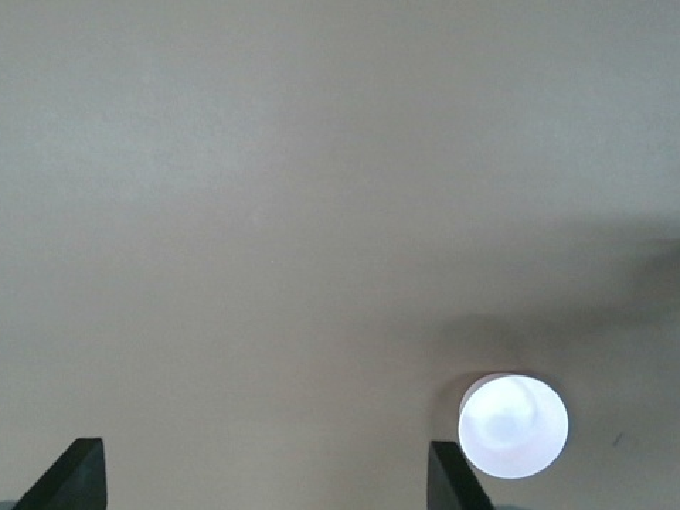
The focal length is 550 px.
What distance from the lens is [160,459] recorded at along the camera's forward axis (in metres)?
0.647

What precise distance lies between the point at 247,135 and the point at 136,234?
0.169m

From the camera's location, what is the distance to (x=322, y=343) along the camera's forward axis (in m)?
0.633

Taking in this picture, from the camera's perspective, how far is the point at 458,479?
12.7cm

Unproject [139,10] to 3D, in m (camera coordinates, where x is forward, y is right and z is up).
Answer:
(0.582, -0.217, 0.265)

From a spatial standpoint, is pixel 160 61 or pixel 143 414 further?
pixel 143 414

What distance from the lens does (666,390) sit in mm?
649

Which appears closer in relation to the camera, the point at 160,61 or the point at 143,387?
the point at 160,61

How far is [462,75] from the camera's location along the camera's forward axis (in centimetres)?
59.9

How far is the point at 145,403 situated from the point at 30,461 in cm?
16.9

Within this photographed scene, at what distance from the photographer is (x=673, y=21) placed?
59.7cm

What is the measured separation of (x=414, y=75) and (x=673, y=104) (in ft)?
0.906

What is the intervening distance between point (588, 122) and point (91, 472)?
60.8cm

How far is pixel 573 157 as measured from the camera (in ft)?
2.012

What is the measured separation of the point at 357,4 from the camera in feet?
1.929

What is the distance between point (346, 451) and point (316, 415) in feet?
0.186

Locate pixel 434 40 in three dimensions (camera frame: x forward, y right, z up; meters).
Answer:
(0.594, 0.099, 0.227)

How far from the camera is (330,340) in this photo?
24.91 inches

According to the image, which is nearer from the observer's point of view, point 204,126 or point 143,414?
point 204,126

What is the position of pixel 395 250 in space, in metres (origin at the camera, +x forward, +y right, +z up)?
(0.622, 0.061, 0.005)

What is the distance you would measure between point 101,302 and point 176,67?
281mm
